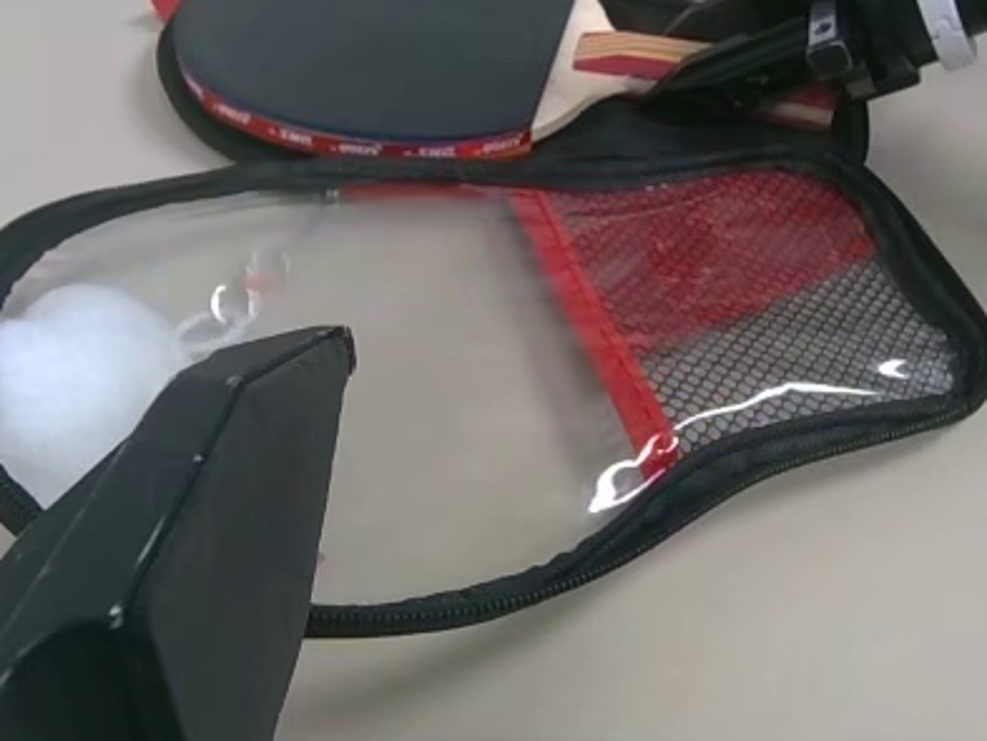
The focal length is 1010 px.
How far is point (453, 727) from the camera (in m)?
0.221
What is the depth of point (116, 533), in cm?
6.3
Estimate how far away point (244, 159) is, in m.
0.357
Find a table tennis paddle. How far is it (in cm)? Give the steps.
Location: (330, 43)
Endpoints: (171, 38), (693, 50)
Apparent size = sqrt((693 - 171)**2 + (50 - 38)**2) = 522 px
Physical size ~ 20.3 cm
Distance from the camera = focal length * physical size / apparent size = 1010 * 20.3 / 522 = 39.3 cm
